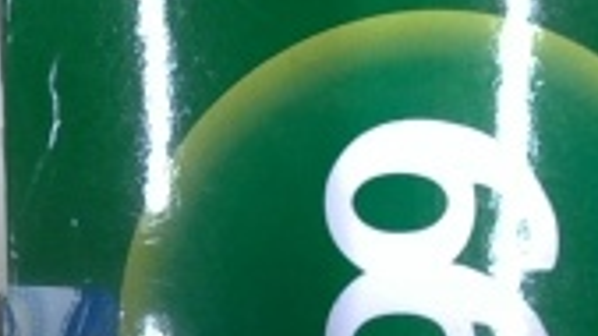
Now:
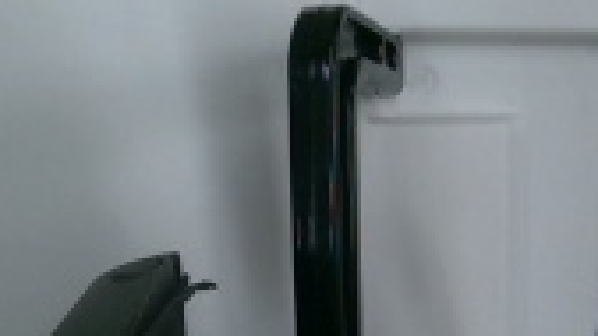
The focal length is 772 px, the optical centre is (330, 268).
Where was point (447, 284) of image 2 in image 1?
out of view
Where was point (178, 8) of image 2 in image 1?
out of view
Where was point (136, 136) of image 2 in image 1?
out of view
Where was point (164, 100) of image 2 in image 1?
out of view
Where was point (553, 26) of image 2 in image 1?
out of view
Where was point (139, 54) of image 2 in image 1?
out of view
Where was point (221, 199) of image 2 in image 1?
out of view
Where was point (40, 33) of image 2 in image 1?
out of view
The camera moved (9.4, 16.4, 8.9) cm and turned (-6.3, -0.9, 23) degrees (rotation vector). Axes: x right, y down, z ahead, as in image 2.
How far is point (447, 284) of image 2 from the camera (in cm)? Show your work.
Same point in image 1: out of view, so can't triangulate
Depth ≈ 14.7 cm
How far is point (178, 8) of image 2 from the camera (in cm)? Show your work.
Same point in image 1: out of view, so can't triangulate
Depth ≈ 12.7 cm
